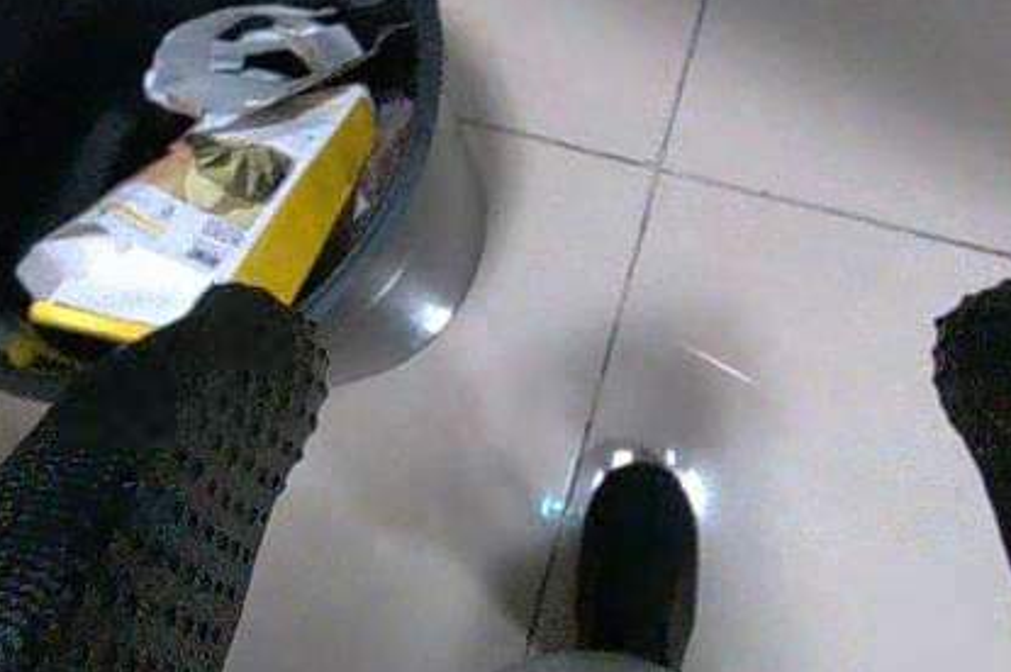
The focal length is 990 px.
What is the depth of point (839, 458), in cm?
58.2
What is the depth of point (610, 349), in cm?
60.3
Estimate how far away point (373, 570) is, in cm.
58.9
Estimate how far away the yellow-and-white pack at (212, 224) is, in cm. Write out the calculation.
Actual span ≈ 16.2 cm
Edges: (22, 283), (355, 180)
Apparent span = sqrt((355 - 22)^2 + (283 - 180)^2) = 349 px
Distance = focal length * actual span / apparent span = 990 * 16.2 / 349 = 46.0 cm
